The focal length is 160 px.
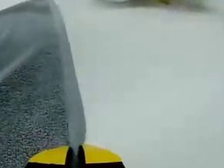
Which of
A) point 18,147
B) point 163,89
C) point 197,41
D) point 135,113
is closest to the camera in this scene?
point 18,147

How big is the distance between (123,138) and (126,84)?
0.061 metres

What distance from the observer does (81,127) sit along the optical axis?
0.136m

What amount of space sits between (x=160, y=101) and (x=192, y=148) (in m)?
0.059

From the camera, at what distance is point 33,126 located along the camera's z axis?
5.07 inches

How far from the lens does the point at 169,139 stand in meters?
0.136

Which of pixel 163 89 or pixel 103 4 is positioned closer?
pixel 163 89

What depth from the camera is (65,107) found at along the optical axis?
0.484 feet

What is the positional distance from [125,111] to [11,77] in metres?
0.132

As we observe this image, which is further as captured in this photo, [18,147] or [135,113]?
[135,113]

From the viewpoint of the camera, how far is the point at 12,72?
0.167m

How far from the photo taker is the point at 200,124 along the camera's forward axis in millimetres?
147

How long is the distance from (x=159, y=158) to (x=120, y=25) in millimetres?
205

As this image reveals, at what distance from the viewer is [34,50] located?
0.650 ft

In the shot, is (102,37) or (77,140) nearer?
(77,140)

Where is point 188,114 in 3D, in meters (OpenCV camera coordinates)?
(0.081, 0.032, 0.155)

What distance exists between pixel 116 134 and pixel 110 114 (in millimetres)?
21

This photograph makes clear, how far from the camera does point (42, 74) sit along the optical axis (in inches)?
6.75

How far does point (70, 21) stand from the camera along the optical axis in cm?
25.6

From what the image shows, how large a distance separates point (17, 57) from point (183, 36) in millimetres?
264

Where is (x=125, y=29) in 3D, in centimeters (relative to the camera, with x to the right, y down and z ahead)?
(2.4, -8.5, 24.7)

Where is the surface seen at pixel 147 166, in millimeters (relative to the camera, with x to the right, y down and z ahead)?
(33, 67, 119)

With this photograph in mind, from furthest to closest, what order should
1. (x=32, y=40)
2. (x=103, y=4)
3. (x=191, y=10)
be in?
(x=191, y=10) > (x=103, y=4) > (x=32, y=40)
